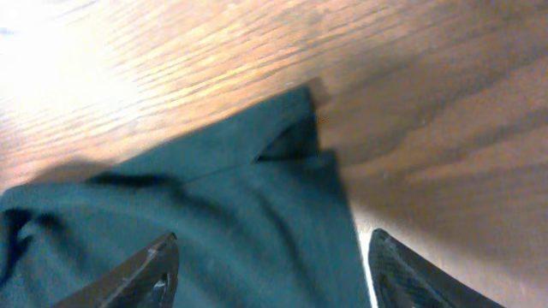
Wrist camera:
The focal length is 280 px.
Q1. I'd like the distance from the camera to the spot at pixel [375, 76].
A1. Approximately 14.4 centimeters

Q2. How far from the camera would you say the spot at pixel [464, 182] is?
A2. Approximately 12.4 centimeters

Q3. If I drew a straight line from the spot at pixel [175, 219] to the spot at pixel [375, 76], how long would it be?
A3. Approximately 14.9 centimeters

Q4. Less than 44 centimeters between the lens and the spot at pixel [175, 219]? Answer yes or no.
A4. Yes

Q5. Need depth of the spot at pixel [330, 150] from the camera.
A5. Approximately 15.0 centimeters

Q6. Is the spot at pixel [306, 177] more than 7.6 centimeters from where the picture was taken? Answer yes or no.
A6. Yes

